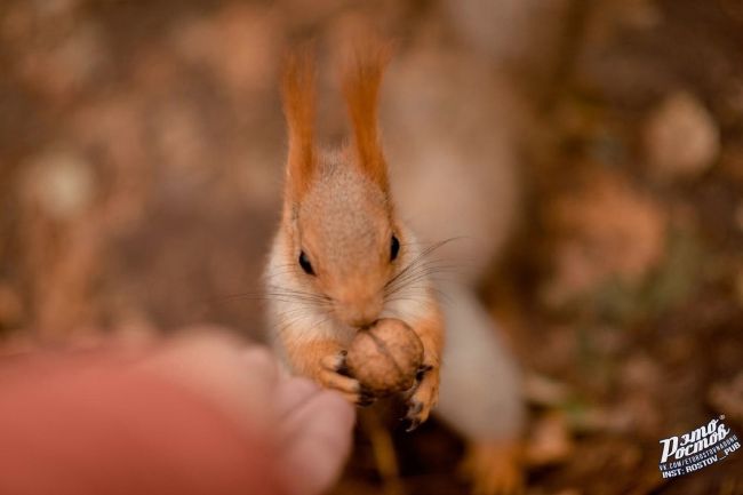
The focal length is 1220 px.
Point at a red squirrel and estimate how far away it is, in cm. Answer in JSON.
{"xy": [385, 269], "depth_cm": 54.7}
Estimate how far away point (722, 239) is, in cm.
71.4
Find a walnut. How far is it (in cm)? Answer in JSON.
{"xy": [385, 357], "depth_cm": 52.4}
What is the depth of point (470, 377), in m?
0.690
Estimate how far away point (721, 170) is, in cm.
73.0
